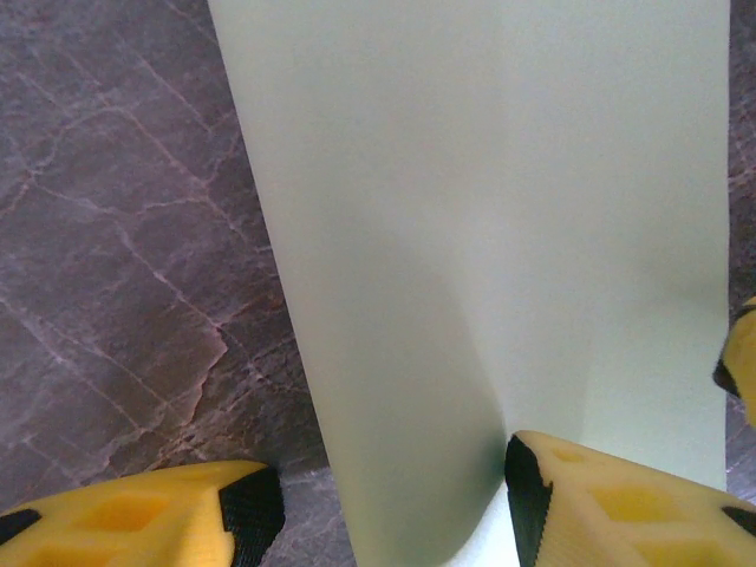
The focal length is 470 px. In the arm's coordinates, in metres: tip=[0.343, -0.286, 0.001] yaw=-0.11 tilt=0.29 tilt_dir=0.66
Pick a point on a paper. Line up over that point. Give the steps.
Paper: at (496, 235)
Where the gripper would land: (378, 456)
Gap right in the picture ~ 0.021 m
Gap up in the picture ~ 0.044 m
Picture right, in the arm's axes = (cos(yaw), sin(yaw)) = (cos(-0.11), sin(-0.11)) = (0.994, -0.110)
Picture up, in the arm's axes = (-sin(yaw), cos(yaw)) = (0.110, 0.994)
Move = gap right * picture right + gap up * picture up = 0.021 * (0.994, -0.110) + 0.044 * (0.110, 0.994) = (0.026, 0.041) m
Goal = tip + move = (0.343, -0.286) + (0.026, 0.041) = (0.369, -0.245) m
Length of the move = sqrt(0.026**2 + 0.041**2) = 0.049 m
Already lined up (within 0.02 m)? 0.049 >= 0.02, so no
